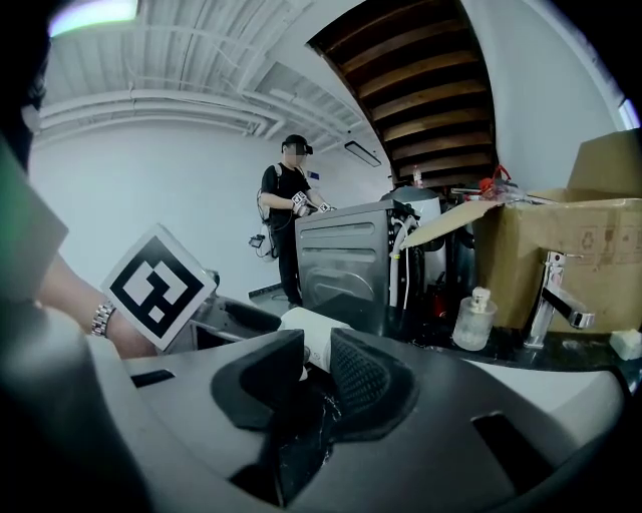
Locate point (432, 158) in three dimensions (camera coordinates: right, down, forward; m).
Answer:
(1.365, -1.162, 1.423)

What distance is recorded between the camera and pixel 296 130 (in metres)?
2.036

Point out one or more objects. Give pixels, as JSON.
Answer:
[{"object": "dryer", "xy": [319, 331]}]

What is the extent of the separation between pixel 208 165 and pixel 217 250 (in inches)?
40.13

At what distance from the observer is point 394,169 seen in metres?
1.727

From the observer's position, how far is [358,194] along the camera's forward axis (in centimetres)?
323.6

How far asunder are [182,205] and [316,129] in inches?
86.16

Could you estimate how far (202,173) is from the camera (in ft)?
4.440

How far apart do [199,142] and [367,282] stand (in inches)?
88.71

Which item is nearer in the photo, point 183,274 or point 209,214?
point 183,274

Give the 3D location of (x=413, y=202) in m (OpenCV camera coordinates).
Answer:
(0.689, -0.379, 0.994)

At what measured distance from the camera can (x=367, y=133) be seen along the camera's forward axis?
226.8cm

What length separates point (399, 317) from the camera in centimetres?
31.0

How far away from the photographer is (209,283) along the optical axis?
9.1 centimetres

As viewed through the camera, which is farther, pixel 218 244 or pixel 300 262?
pixel 218 244

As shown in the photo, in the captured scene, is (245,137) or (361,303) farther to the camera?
(245,137)

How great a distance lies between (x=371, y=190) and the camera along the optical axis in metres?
3.585

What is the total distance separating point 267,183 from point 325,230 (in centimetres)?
75.2
